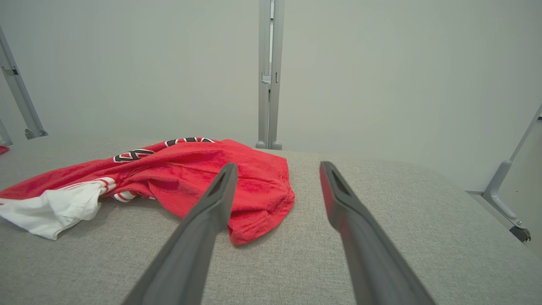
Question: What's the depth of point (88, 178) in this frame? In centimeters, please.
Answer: 28.9 centimeters

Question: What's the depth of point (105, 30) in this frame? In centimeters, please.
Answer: 70.3 centimeters

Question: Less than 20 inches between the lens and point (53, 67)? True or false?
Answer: false

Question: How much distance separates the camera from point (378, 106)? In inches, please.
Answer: 29.5 inches

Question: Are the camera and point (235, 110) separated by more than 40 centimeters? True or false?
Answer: true

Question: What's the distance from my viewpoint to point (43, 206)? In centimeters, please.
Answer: 24.4 centimeters

